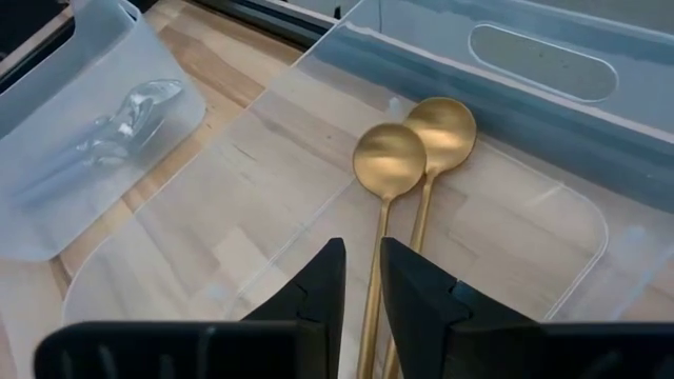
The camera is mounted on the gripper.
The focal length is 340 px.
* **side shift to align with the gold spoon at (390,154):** Right: 18 mm.
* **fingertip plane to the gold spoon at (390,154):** 76 mm.
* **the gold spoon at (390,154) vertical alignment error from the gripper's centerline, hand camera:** Up: 11 mm.
